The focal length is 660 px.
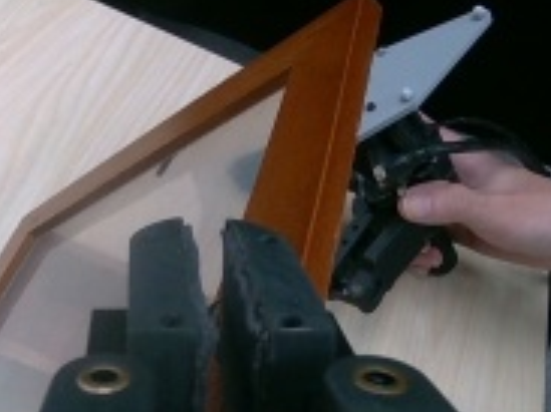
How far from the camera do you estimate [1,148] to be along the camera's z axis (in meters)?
0.402

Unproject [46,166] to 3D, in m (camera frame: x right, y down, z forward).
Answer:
(-0.148, -0.026, 0.406)

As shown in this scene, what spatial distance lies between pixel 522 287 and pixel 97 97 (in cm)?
32.5

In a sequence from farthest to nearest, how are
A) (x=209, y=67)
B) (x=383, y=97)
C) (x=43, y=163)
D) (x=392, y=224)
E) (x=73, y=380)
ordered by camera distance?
(x=209, y=67)
(x=43, y=163)
(x=392, y=224)
(x=383, y=97)
(x=73, y=380)

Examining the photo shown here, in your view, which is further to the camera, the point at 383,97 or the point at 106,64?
the point at 106,64

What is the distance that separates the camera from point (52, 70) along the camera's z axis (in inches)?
18.35

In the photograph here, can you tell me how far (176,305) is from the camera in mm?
84

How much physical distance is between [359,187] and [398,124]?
1.95 inches

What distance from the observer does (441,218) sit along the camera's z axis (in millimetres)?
359

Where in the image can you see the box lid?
[311, 145]

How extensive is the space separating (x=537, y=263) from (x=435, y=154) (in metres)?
0.105

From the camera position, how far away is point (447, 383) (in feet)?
1.341

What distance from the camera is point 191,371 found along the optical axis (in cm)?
7.9

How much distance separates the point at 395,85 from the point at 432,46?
2.7 cm

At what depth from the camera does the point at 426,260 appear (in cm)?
43.0

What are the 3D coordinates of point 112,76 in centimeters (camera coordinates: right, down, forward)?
(-12.3, -9.8, 48.6)

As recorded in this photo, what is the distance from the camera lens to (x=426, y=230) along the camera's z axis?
37.3cm

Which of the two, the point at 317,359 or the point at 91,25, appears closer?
the point at 317,359
